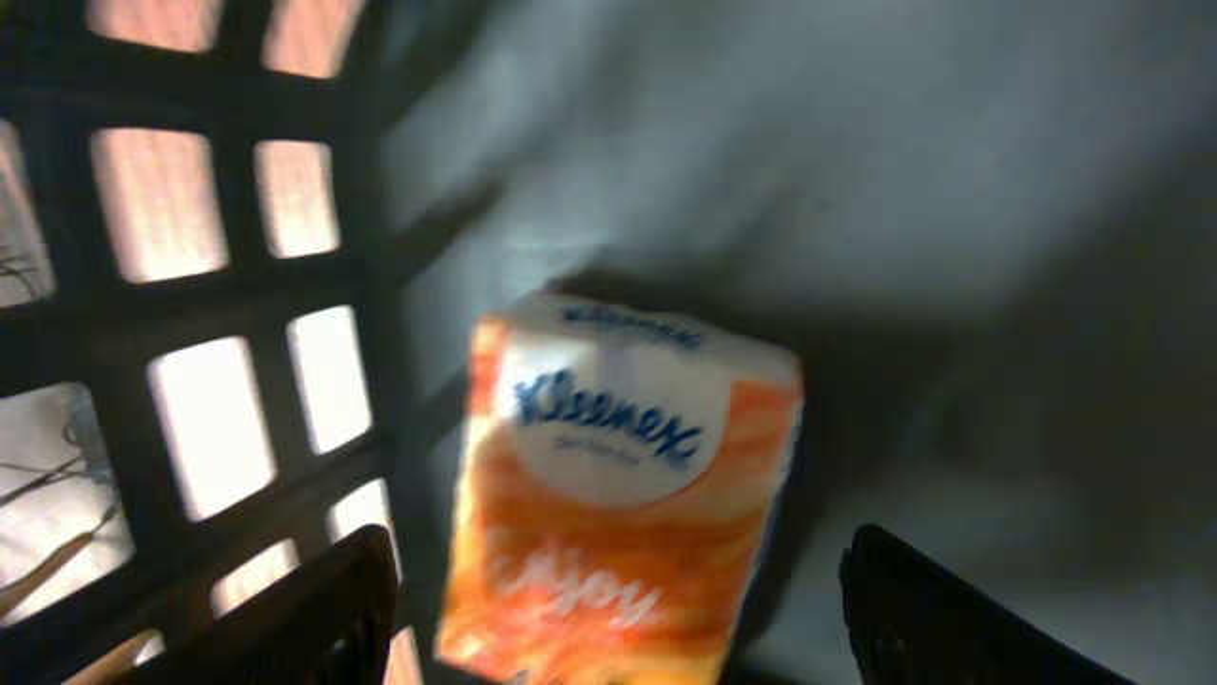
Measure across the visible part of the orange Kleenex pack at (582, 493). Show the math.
Physical size ~ 5.3 cm
Opposite edges: (460, 479), (768, 516)
Size in pixels = sqrt((768 - 460)**2 + (516 - 479)**2) = 310 px
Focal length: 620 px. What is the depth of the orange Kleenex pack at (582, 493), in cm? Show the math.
Depth = focal length * physical size / size in pixels = 620 * 5.3 / 310 = 10.6 cm
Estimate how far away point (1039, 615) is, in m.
0.120
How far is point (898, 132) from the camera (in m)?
0.107
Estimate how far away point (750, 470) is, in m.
0.100
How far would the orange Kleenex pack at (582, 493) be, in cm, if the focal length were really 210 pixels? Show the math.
Depth = focal length * physical size / size in pixels = 210 * 5.3 / 310 = 3.6 cm
